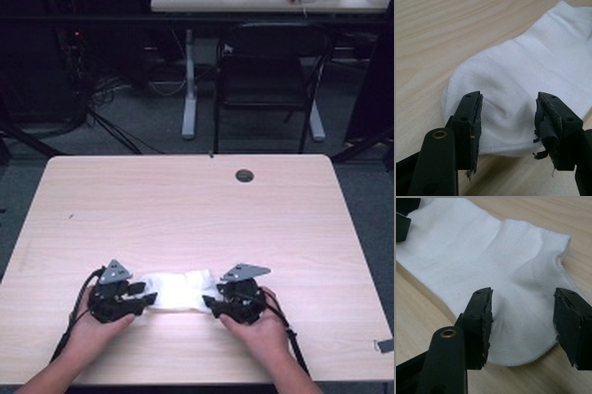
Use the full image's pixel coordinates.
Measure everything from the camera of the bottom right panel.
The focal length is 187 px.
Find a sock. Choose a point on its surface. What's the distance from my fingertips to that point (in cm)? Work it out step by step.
Where the fingertips would meet: pixel (521, 302), depth ≈ 11.2 cm
Sock: pixel (497, 274), depth ≈ 11.8 cm
Ahead = object depth - fingertip depth = 11.8 - 11.2 = 0.6 cm
Right of the fingertips ≈ -1.5 cm
Down from the fingertips ≈ -1.7 cm
Total distance = sqrt(ahead^2 + right^2 + down^2) = sqrt(0.6^2 + (-1.5)^2 + (-1.7)^2) = 2.3 cm
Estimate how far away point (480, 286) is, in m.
0.115
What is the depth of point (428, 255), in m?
0.146
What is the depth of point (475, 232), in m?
0.150
